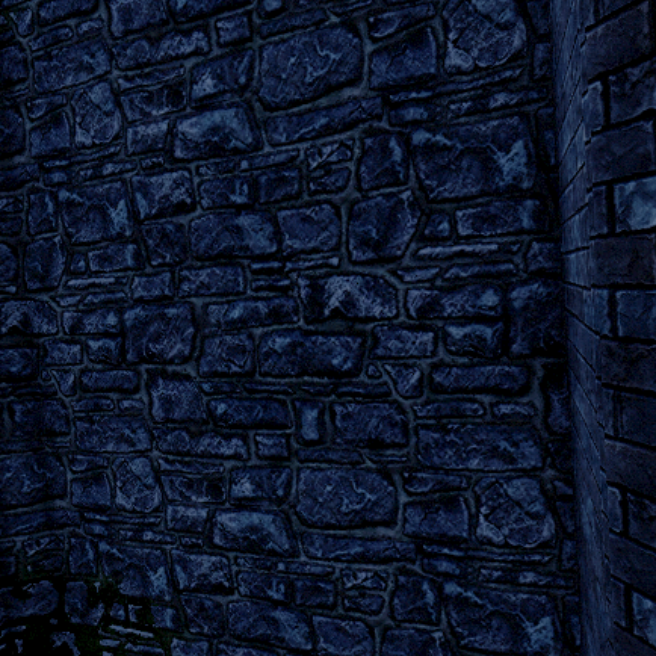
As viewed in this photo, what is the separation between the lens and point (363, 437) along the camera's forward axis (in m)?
3.96

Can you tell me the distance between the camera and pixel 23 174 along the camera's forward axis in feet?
16.3

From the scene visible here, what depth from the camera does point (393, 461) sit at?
3891mm

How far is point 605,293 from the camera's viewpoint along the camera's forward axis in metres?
1.72

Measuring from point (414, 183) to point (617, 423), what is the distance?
2.36 metres

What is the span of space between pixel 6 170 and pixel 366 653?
567 centimetres

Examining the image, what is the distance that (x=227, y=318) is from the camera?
430cm

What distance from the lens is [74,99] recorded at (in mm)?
4631

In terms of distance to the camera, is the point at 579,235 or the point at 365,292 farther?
the point at 365,292

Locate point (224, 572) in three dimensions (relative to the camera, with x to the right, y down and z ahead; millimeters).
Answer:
(-934, 2234, 4624)

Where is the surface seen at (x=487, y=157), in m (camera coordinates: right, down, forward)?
(1.15, -1.23, 3.35)

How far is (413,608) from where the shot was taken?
398cm

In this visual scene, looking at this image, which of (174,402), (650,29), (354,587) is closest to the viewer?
(650,29)

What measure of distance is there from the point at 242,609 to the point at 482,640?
2.14 metres

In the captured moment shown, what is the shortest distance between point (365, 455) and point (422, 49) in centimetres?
316

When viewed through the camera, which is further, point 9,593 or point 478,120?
point 9,593

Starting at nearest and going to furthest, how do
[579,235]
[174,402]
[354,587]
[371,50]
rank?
[579,235] → [371,50] → [354,587] → [174,402]

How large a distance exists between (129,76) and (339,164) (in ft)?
7.21

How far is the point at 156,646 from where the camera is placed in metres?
5.03

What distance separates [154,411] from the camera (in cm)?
471

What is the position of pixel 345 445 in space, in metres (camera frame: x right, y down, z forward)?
(0.16, 0.96, 4.03)

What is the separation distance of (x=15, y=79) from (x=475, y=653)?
21.7 ft

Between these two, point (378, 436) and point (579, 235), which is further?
point (378, 436)
